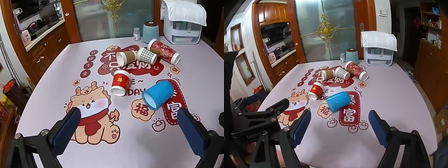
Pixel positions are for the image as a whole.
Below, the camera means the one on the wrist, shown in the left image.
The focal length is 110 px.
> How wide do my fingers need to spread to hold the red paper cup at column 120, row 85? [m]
0.063 m.
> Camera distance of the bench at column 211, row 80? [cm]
45.2 cm.
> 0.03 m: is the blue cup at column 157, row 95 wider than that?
Yes.
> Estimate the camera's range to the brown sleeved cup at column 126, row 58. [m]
0.535 m.
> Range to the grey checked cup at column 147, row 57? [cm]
54.5 cm.
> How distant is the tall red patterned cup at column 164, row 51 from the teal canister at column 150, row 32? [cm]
20.9 cm.
